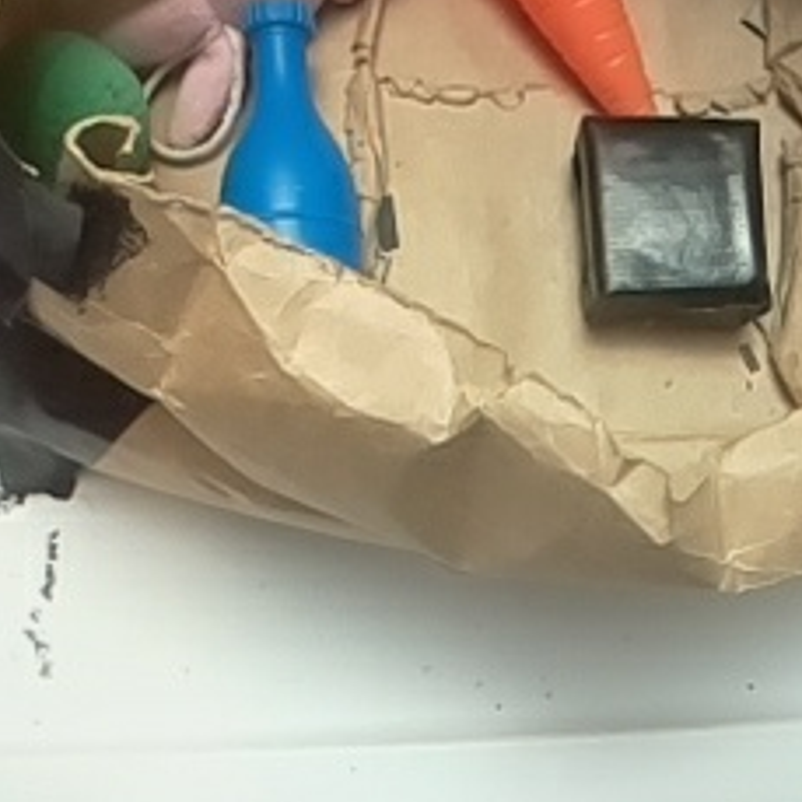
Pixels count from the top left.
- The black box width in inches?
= 1.6
